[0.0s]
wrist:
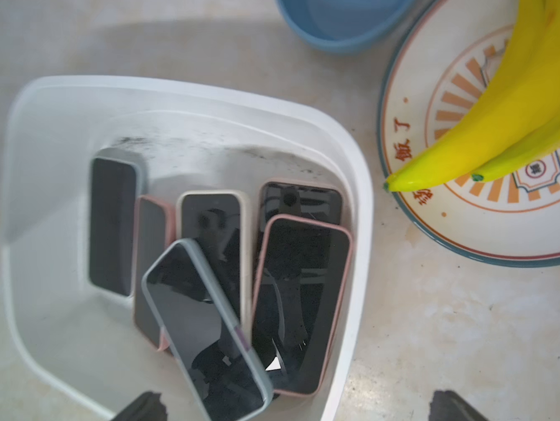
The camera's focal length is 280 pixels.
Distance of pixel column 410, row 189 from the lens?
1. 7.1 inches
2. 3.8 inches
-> 1
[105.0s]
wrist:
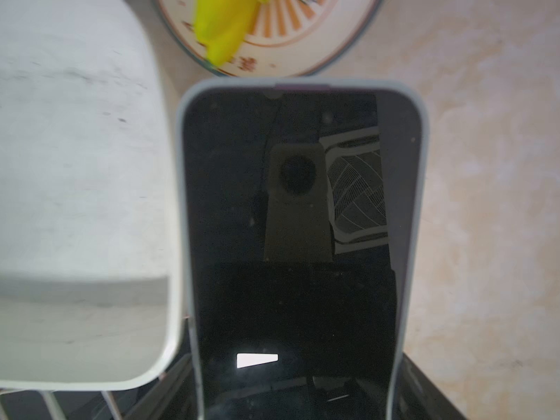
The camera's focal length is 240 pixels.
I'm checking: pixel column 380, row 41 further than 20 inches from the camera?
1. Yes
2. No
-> 2
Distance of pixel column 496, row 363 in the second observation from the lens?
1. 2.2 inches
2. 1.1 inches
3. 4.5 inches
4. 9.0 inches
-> 4
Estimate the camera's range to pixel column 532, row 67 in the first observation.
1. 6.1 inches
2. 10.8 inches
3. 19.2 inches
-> 1
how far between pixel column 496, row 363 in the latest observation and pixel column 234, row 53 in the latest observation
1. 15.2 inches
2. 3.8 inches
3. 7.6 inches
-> 1
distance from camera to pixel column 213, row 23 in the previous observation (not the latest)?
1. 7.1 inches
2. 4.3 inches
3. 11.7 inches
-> 3
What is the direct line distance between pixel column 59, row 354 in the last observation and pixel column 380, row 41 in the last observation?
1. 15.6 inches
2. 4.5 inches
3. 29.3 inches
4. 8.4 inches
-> 1
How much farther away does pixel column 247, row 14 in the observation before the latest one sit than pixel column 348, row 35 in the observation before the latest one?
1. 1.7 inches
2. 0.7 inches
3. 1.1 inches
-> 1
